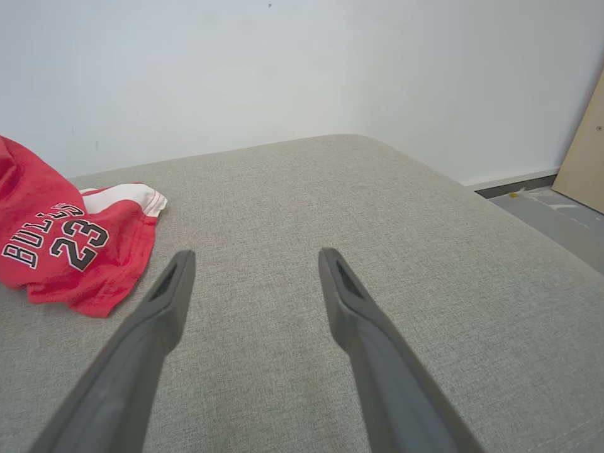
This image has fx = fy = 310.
<question>Give me the depth of point (109, 17). In mm, please.</question>
<answer>518</answer>
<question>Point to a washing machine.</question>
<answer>no washing machine visible</answer>
<question>Is point (117, 270) less than 470 mm from the camera? True or false?</question>
<answer>true</answer>
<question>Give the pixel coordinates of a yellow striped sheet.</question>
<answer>not in view</answer>
